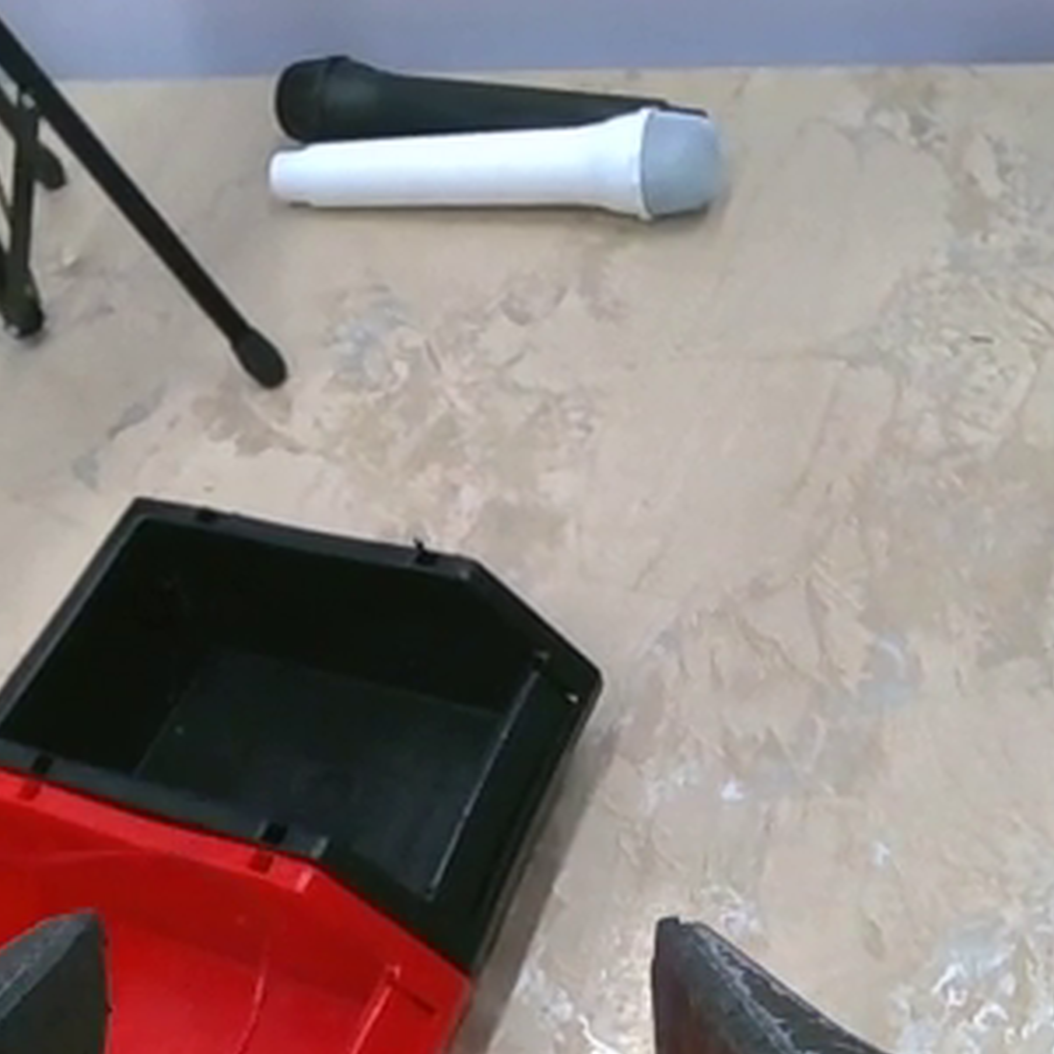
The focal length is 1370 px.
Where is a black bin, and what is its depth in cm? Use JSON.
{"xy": [362, 709], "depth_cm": 52.8}
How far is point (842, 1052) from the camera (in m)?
0.102
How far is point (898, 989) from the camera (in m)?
0.423
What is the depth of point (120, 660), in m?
0.508
